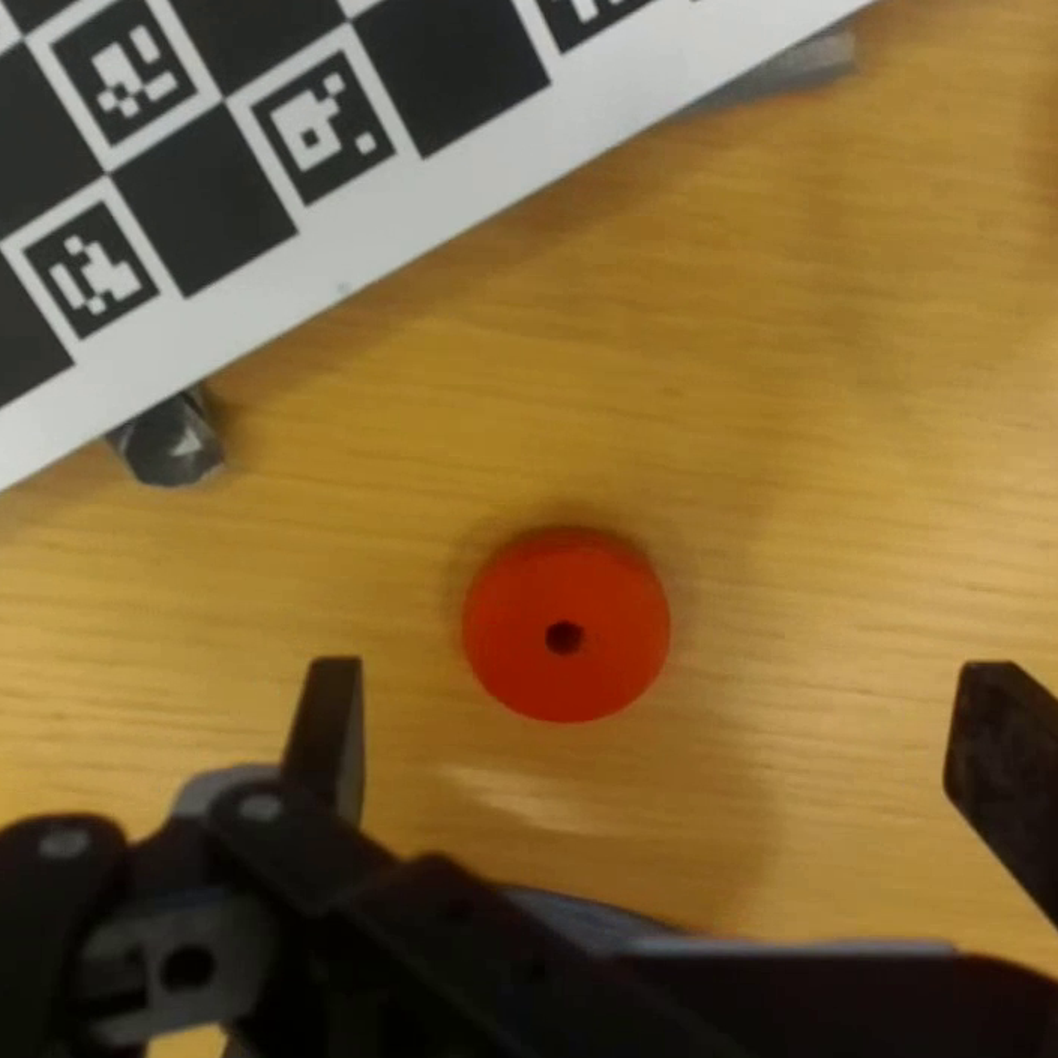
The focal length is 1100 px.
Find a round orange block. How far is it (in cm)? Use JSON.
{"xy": [565, 610], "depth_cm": 19.2}
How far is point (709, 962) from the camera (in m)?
0.095
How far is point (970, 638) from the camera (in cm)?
20.3
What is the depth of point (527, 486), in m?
0.193
